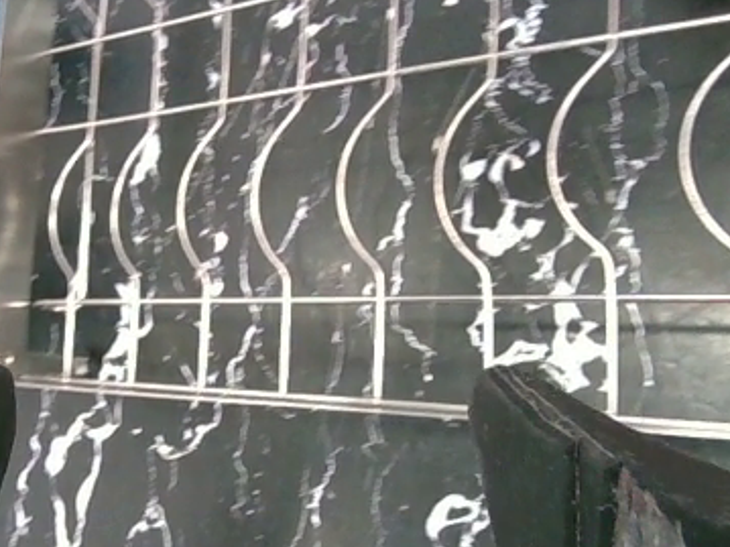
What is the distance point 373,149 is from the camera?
0.343m

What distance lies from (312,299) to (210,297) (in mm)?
56

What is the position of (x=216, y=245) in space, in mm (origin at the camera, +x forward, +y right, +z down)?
(375, -71, -13)

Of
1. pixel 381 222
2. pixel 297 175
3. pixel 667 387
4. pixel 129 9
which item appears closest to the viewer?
pixel 667 387

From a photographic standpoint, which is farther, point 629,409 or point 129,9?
point 129,9

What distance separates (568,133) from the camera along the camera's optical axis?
30.7cm

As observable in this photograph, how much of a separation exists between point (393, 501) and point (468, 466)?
0.113 feet

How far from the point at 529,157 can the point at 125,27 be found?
0.240 m

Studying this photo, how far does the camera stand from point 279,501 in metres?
0.339

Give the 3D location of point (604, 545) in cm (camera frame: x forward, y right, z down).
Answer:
(9.6, 2.8, 3.2)

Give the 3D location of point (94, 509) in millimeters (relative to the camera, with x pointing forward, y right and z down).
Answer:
(386, -135, 118)

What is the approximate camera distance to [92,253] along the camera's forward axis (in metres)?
0.412

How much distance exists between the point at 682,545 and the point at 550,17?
10.68 inches

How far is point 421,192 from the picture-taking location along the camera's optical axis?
0.331 metres

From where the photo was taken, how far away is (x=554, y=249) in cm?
30.3

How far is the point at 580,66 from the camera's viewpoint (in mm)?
309

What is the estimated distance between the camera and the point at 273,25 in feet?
1.242

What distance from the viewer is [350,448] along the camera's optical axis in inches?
12.90

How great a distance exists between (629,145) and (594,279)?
0.050m

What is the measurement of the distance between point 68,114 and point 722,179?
0.330 metres

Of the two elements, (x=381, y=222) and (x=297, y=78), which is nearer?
(x=381, y=222)

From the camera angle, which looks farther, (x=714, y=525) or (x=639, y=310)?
(x=639, y=310)

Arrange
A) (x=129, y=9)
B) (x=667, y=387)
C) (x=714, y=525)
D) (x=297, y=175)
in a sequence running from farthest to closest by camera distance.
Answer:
(x=129, y=9), (x=297, y=175), (x=667, y=387), (x=714, y=525)
